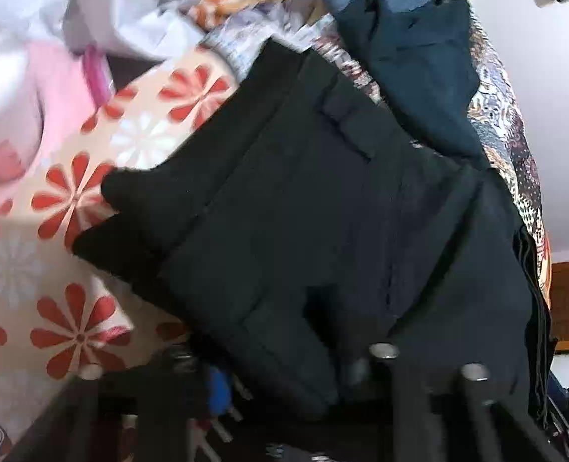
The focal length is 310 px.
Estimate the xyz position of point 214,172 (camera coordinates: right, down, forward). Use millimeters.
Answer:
(-26, -22, 112)

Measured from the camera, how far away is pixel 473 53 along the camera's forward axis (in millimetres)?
498

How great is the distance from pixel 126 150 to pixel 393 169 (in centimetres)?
13.9

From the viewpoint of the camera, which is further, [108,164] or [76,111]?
[76,111]

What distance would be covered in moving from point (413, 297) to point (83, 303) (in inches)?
5.70

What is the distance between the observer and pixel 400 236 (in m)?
0.151

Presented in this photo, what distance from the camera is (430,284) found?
0.145 m

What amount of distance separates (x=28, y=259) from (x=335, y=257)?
4.98 inches

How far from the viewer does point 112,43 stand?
0.572 ft

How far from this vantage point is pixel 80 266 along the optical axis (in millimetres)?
95

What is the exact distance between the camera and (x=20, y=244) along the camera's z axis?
0.084m

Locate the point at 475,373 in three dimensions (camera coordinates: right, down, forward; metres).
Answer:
(0.053, 0.040, 0.066)

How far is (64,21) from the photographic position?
0.597 ft

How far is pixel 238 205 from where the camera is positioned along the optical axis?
113 millimetres

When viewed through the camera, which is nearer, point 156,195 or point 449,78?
point 156,195

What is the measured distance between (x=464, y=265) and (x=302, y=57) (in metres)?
0.148

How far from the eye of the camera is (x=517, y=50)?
95.7cm

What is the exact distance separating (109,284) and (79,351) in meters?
0.029

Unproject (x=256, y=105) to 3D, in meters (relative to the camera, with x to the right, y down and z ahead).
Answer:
(-0.013, -0.058, 0.133)

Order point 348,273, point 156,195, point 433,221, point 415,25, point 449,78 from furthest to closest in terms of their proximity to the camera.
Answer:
1. point 449,78
2. point 415,25
3. point 433,221
4. point 348,273
5. point 156,195

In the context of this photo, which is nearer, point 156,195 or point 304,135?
point 156,195

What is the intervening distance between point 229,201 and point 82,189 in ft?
0.201

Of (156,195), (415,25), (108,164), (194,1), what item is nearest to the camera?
(156,195)
